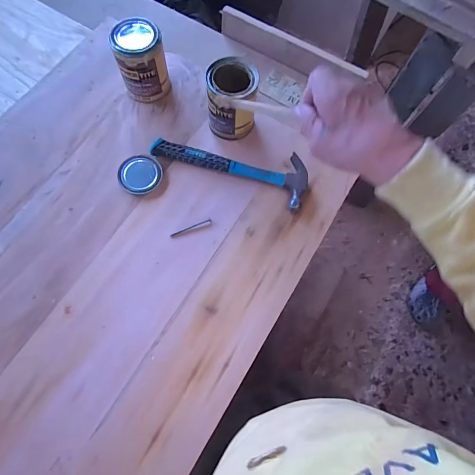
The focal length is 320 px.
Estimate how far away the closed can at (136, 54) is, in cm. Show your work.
Edge pixels: (128, 18), (157, 100)
Actual size ≈ 15.6 cm
Size in the image = √((157 - 128)² + (100 - 18)²) = 87 px
Distance from the camera = focal length × actual size / size in the image = 320 × 15.6 / 87 = 57.4 cm
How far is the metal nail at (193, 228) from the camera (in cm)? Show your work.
Edge pixels: (170, 237), (211, 220)
Actual size ≈ 7.4 cm
Size in the image = √((211 - 170)² + (237 - 220)²) = 44 px
Distance from the camera = focal length × actual size / size in the image = 320 × 7.4 / 44 = 53.8 cm
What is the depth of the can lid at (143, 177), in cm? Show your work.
Edge pixels: (117, 174), (163, 174)
Actual size ≈ 8.1 cm
Size in the image = 163 - 117 = 46 px
Distance from the camera = focal length × actual size / size in the image = 320 × 8.1 / 46 = 56.3 cm
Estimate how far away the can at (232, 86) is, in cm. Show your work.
Edge pixels: (232, 56), (232, 140)
Actual size ≈ 14.6 cm
Size in the image = 140 - 56 = 84 px
Distance from the camera = focal length × actual size / size in the image = 320 × 14.6 / 84 = 55.6 cm
